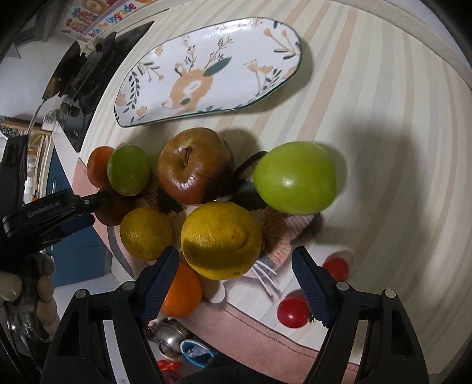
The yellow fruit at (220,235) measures 58 mm across.
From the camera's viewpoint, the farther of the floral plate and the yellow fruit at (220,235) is the floral plate.
